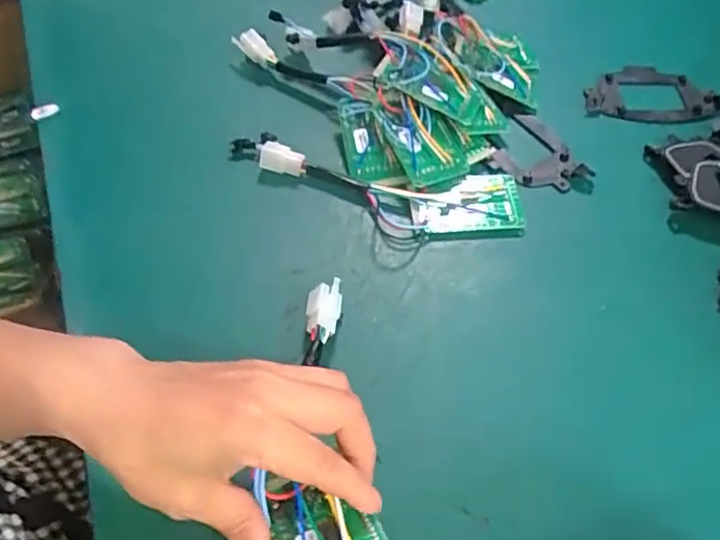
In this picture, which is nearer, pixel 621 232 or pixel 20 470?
pixel 621 232

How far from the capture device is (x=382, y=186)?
1.496 feet

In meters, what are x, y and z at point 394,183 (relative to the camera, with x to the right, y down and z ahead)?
(0.026, -0.063, 0.457)

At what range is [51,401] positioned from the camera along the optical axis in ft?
0.904

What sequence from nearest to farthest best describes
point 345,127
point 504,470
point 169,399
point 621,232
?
point 169,399, point 504,470, point 621,232, point 345,127

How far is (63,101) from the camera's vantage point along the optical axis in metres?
0.538

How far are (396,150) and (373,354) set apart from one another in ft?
0.527

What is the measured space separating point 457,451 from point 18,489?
0.355 metres

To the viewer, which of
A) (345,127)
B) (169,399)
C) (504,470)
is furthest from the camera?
(345,127)

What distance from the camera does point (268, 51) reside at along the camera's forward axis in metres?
0.531

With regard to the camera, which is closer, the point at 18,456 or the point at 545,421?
the point at 545,421

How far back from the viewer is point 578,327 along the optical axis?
1.319ft

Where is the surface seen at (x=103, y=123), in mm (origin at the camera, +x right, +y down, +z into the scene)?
(-213, -122, 534)

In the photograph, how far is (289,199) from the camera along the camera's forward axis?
0.463m

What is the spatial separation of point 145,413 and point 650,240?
36.5 cm

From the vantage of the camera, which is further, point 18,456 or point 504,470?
point 18,456

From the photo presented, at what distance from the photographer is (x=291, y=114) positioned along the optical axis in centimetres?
51.8

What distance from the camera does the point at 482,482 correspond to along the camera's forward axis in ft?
1.150

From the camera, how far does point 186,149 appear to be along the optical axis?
1.688 feet

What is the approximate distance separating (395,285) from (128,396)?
19.9cm

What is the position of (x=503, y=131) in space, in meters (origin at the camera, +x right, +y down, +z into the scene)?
(0.113, -0.109, 0.489)

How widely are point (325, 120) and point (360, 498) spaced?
320 millimetres

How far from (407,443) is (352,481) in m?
0.089
